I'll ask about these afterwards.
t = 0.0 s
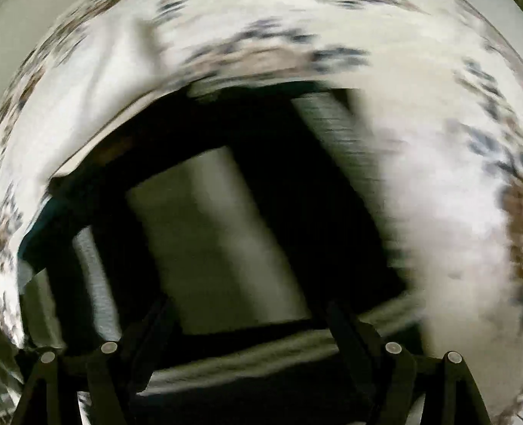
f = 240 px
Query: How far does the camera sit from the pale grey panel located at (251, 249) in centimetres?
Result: 16.5 cm from the camera.
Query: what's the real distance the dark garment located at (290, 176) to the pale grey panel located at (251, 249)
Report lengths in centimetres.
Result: Roughly 6.1 cm in a straight line.
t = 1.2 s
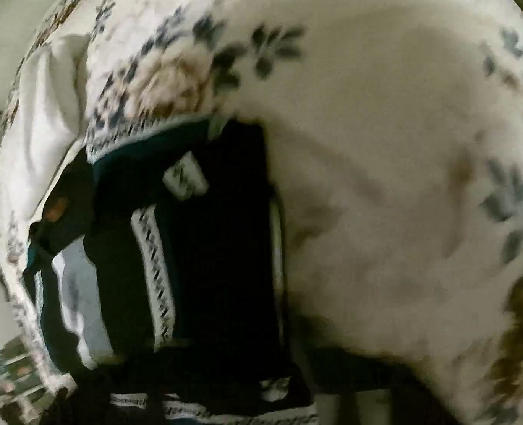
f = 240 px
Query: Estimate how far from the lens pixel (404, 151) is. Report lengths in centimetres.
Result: Estimated at 10.3 cm.
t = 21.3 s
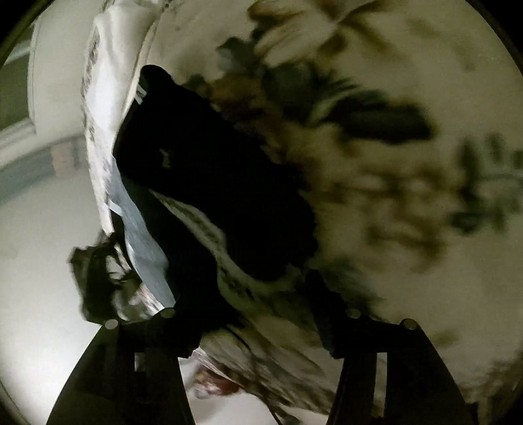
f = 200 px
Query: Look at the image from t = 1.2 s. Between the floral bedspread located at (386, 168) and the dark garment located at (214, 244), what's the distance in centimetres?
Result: I'd say 9.7 cm.
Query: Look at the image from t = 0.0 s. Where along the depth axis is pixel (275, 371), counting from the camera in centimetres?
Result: Looks like 14.2 cm.
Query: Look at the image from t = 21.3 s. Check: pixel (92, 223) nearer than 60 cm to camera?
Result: No.
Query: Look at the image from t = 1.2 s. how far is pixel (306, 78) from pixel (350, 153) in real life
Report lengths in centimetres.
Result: roughly 5.1 cm
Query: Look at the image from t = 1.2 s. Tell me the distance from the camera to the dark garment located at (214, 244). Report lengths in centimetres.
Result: 11.9 cm, roughly.
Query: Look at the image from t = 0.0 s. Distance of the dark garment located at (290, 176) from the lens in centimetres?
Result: I'd estimate 17.1 cm.
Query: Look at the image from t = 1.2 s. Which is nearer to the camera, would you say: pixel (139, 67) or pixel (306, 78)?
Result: Pixel (306, 78) is closer.
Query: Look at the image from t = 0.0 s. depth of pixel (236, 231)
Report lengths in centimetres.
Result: Roughly 16.8 cm.
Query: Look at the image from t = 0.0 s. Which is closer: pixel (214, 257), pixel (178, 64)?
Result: Pixel (214, 257), by the look of it.
